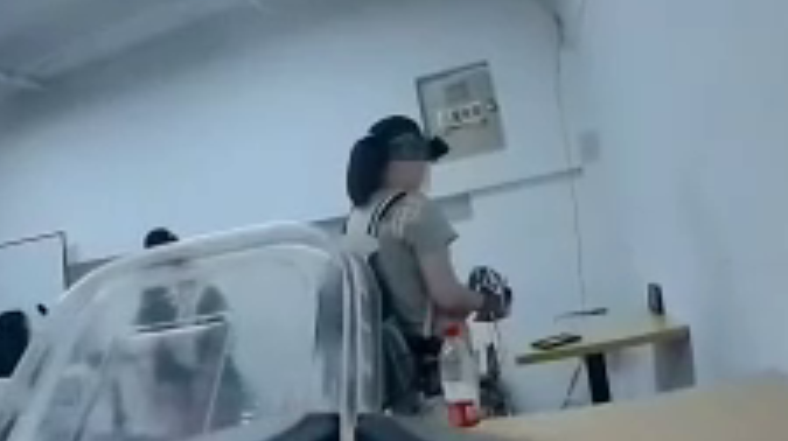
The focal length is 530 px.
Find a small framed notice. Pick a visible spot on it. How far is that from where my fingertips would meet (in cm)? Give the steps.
Where the fingertips would meet: at (314, 400), depth: about 10.7 cm
Small framed notice: at (467, 110), depth: about 308.2 cm
Forward = object depth - fingertip depth = 308.2 - 10.7 = 297.5 cm
Right of the fingertips: about 71.8 cm
Down from the fingertips: about -29.9 cm
Total distance = sqrt(forward^2 + right^2 + down^2) = sqrt(297.5^2 + 71.8^2 + (-29.9)^2) = 307.5 cm
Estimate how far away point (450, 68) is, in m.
3.149
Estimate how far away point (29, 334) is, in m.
3.631
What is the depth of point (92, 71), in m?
3.992
